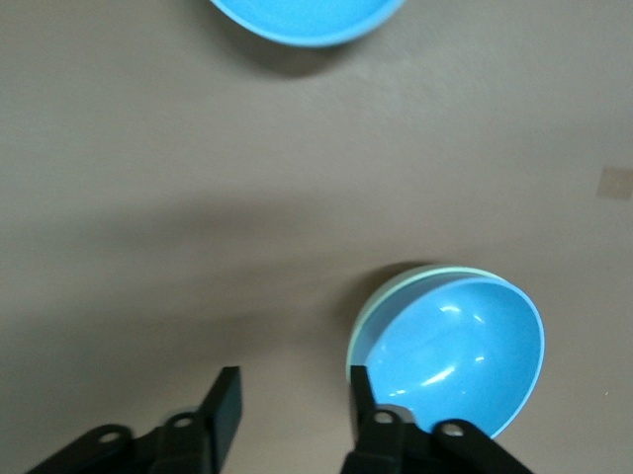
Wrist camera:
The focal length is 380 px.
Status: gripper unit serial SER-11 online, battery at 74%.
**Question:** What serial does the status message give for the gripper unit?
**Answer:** The gripper unit's serial is SER-11.

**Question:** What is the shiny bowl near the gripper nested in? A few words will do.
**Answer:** Another bowl, with a pale green rim

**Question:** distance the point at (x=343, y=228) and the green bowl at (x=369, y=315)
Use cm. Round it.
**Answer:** 7

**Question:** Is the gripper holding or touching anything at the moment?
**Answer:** One of its fingers appears to be at the edge of the stacked bowls, but the gripper isn't closed around them.

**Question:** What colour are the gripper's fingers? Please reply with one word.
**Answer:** Black

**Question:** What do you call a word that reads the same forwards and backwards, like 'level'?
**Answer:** It is called a palindrome.

